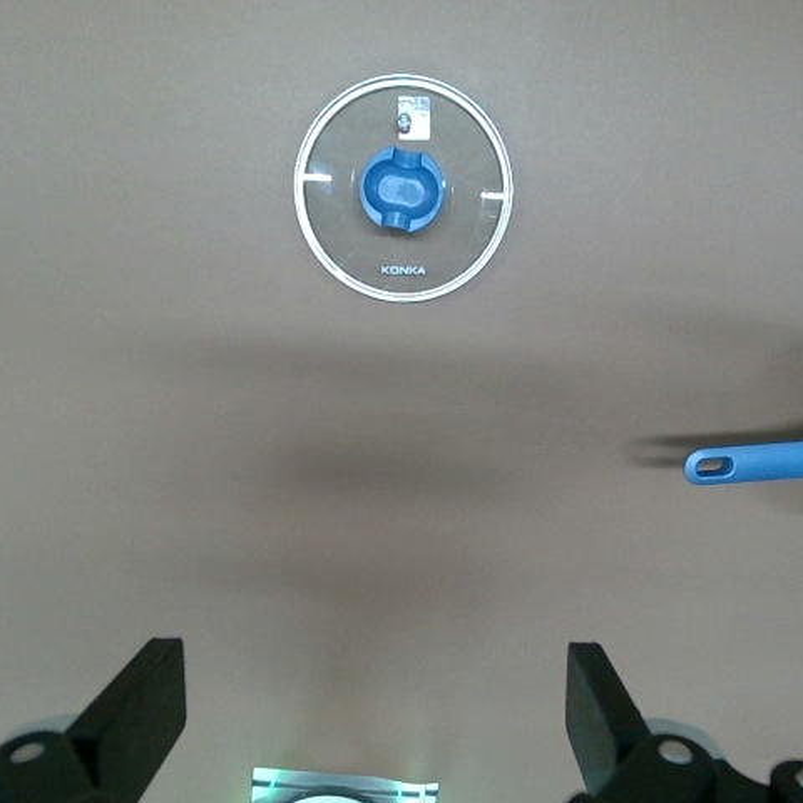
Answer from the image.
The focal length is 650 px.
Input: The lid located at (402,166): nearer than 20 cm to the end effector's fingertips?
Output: no
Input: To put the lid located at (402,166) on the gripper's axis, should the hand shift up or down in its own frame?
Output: up
